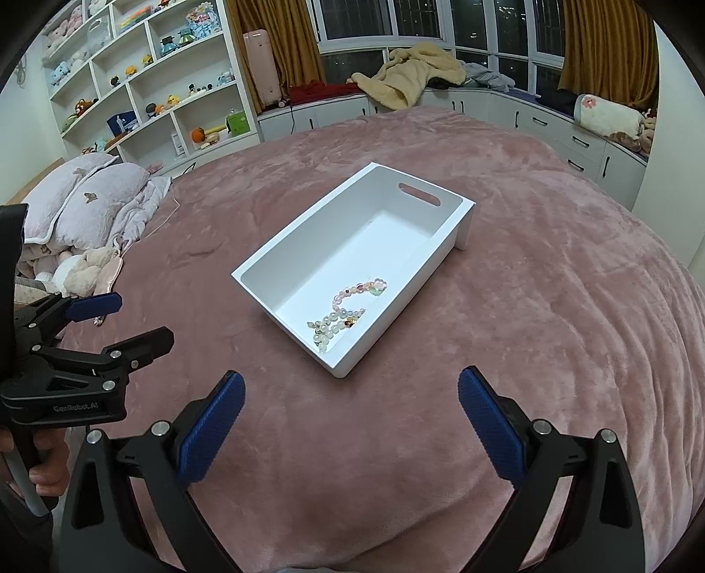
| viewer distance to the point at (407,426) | 10 in. |
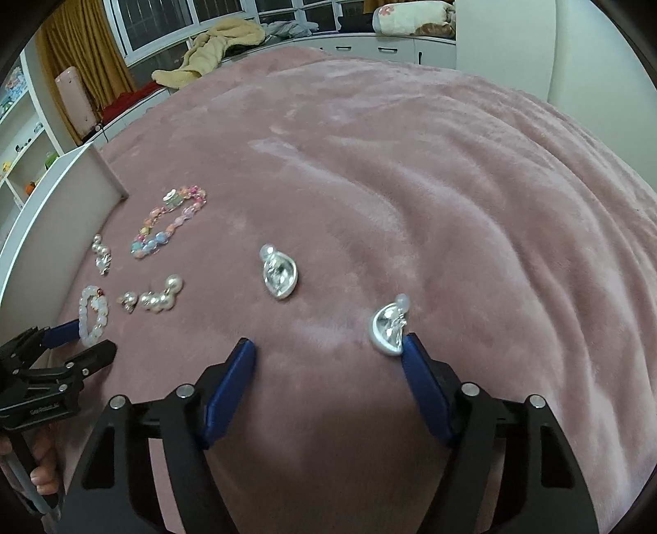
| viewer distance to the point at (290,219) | 6 in. |
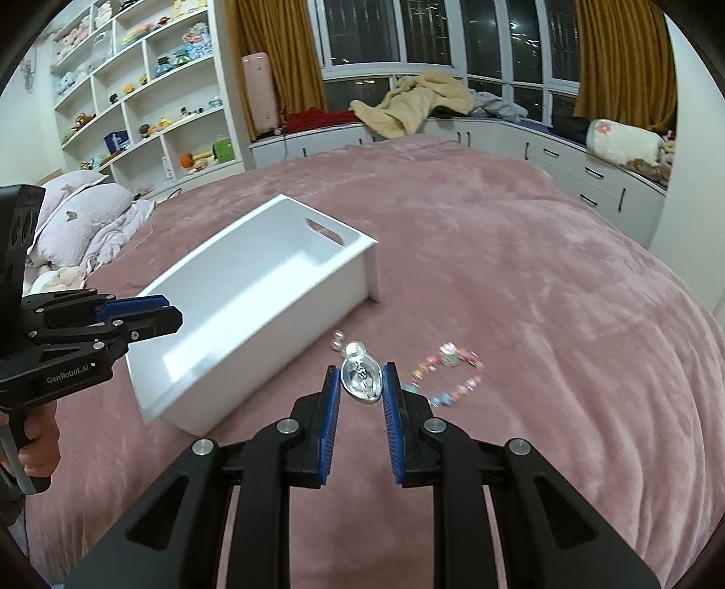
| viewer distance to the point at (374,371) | 5 in. |
